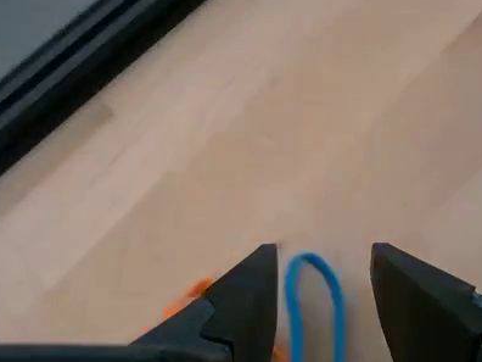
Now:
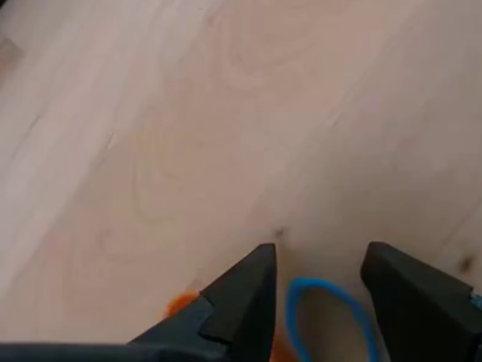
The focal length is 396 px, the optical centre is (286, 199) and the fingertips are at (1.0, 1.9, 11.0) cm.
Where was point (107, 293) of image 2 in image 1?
[145, 277]
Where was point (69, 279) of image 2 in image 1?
[118, 267]
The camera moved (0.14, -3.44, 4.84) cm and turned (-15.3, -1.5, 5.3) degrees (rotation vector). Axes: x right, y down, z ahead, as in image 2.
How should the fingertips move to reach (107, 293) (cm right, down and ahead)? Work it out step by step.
In image 1: (145, 277)
Lens distortion: small
Corrected for the turn = (145, 277) rotated by (15.3, 1.5, -5.3) degrees = (162, 182)
Disparity in y = 182 - 293 = -111 px
Pixels from centre = 182 - 199 = -17 px
Depth = (focal length * move down - pixels from centre * move ahead) / disparity = (396 * (-3.44) - (-17) * 4.84) / (-111) = (-1362.24 - (-82.28)) / (-111) = -1279.96 / (-111) = 11.5 cm
Right of the camera = (x - centre x) * depth / focal length = (107 - 286) * 11.5 / 396 = -5.2 cm
Down from the camera = (y - centre y) * depth / focal length = (293 - 199) * 11.5 / 396 = 2.7 cm
From the fingertips = (right, down, depth) - fingertips = (-5.2, 2.7, 11.5) - (1.0, 1.9, 11.0) = (-6.2, 0.8, 0.5) cm
Between the fingers? no
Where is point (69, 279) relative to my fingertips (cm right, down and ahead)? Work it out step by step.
In image 1: (118, 267)
Lens distortion: small
Corrected for the turn = (118, 267) rotated by (15.3, 1.5, -5.3) degrees = (134, 175)
Disparity in y = 175 - 279 = -104 px
Pixels from centre = 175 - 199 = -24 px
Depth = (focal length * move down - pixels from centre * move ahead) / disparity = (396 * (-3.44) - (-24) * 4.84) / (-104) = (-1362.24 - (-116.16)) / (-104) = -1246.08 / (-104) = 12.0 cm
Right of the camera = (x - centre x) * depth / focal length = (69 - 286) * 12.0 / 396 = -6.6 cm
Down from the camera = (y - centre y) * depth / focal length = (279 - 199) * 12.0 / 396 = 2.4 cm
From the fingertips = (right, down, depth) - fingertips = (-6.6, 2.4, 12.0) - (1.0, 1.9, 11.0) = (-7.6, 0.5, 1.0) cm
Between the fingers? no
